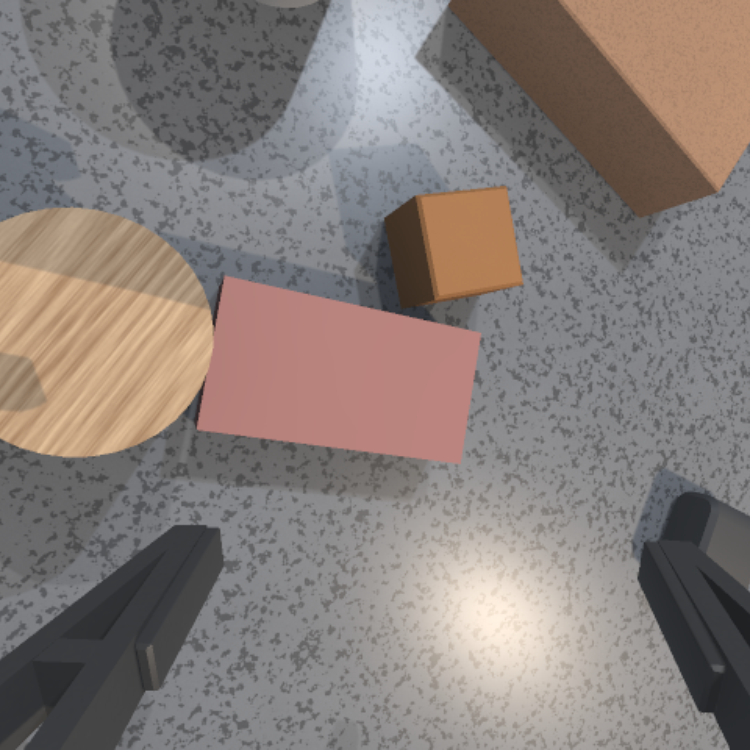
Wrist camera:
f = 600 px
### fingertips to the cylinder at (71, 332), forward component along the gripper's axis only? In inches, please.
1.4

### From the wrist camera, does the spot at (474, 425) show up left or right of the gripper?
right

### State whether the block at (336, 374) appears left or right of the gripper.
left

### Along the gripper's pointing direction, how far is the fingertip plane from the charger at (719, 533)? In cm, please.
13.1

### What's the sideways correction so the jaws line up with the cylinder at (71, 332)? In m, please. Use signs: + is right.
-0.070

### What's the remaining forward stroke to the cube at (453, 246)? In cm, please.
11.2

